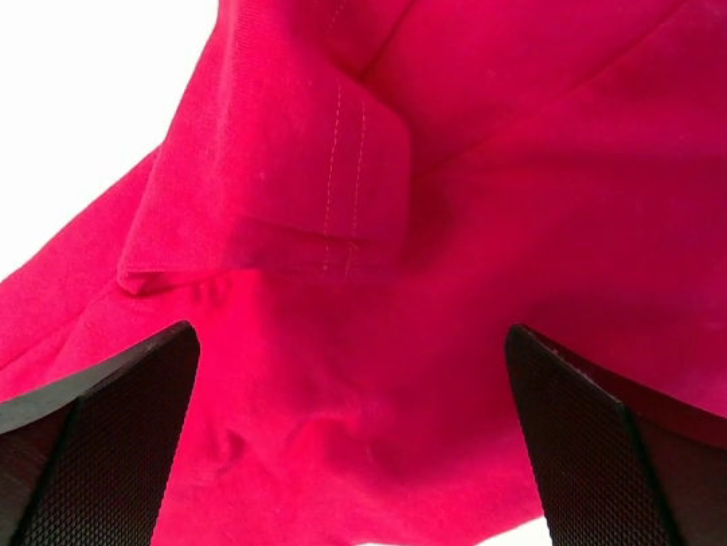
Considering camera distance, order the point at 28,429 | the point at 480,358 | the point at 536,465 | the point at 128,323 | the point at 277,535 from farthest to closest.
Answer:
1. the point at 277,535
2. the point at 128,323
3. the point at 480,358
4. the point at 536,465
5. the point at 28,429

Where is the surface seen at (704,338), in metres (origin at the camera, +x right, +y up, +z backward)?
(0.094, -0.018, -0.144)

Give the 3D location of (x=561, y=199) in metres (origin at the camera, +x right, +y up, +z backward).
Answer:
(0.055, 0.020, -0.145)

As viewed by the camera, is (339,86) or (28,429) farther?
(339,86)

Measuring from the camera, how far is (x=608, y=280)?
149 millimetres

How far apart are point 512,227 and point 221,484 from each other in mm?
153

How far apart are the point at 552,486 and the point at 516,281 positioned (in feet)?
0.191

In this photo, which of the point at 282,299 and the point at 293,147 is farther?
the point at 282,299

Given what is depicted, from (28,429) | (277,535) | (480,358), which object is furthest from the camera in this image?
(277,535)

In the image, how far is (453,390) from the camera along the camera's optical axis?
0.167m

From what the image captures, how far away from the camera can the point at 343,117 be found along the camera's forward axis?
0.131m

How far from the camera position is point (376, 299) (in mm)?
167

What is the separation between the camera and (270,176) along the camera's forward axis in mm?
131

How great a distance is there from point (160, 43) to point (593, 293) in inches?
6.11

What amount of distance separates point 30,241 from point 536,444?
200 millimetres

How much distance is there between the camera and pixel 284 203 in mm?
134

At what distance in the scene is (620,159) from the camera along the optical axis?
0.456ft

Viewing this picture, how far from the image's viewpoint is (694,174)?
13.7 cm

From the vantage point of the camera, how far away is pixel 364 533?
7.69 inches

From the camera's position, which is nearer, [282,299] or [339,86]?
[339,86]

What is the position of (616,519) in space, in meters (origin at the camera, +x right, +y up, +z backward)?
(0.042, -0.041, -0.088)

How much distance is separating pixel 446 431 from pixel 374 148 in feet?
0.307
